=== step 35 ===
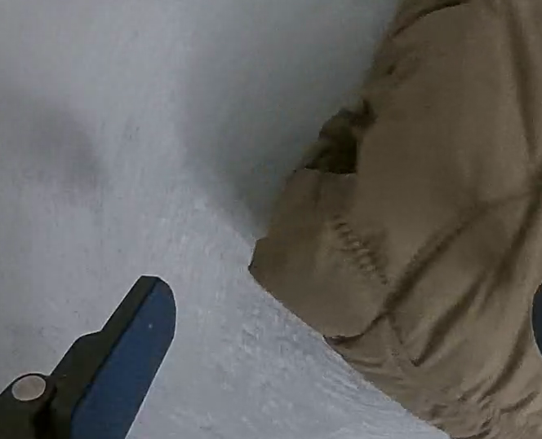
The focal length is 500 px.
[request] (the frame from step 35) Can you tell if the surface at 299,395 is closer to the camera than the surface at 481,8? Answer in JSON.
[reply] {"answer": false}
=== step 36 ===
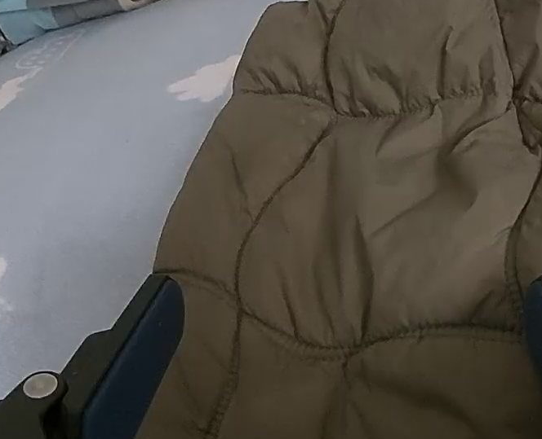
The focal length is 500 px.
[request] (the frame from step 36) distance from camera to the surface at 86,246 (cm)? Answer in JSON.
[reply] {"answer_cm": 34}
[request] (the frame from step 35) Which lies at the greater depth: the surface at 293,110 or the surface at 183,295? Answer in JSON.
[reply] {"answer": "surface at 293,110"}
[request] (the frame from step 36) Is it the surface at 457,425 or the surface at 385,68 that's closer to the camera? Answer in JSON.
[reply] {"answer": "surface at 457,425"}
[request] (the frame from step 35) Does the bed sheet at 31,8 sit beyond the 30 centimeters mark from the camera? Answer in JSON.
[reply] {"answer": false}
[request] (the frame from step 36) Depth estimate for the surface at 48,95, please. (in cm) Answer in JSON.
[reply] {"answer_cm": 57}
